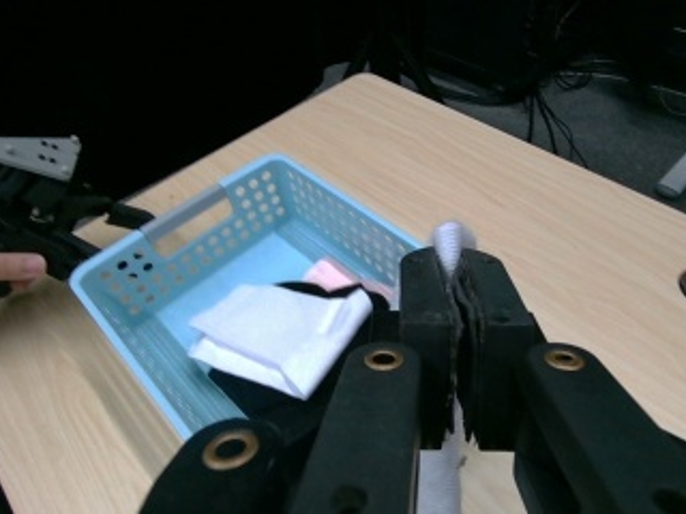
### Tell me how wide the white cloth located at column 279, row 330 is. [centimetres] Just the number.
12.1

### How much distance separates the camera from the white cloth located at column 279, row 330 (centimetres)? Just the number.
38.2

